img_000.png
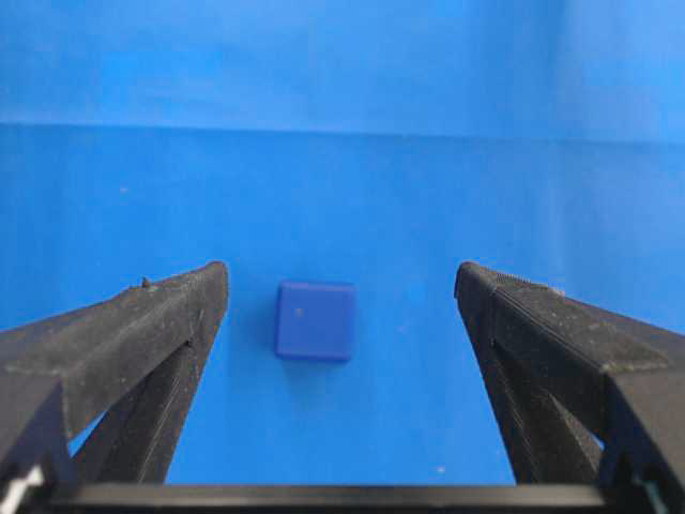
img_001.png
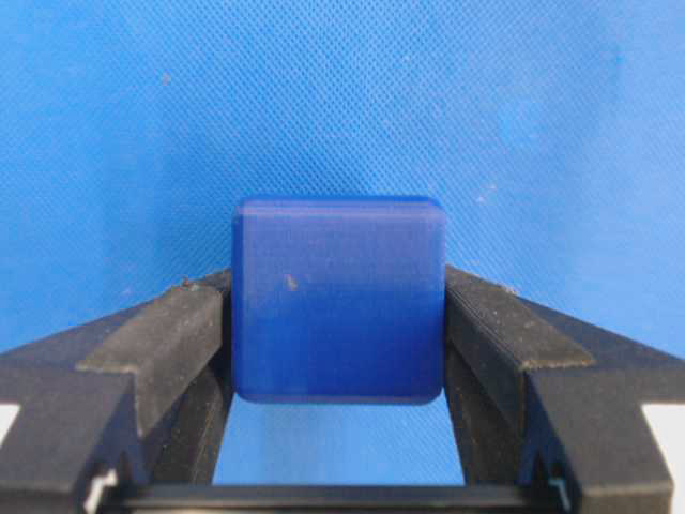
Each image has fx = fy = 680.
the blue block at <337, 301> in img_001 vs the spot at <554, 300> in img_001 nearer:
the blue block at <337, 301> in img_001
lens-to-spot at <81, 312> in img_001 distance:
0.176 m
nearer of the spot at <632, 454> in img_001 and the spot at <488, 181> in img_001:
the spot at <632, 454> in img_001
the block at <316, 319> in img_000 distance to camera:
0.337 m
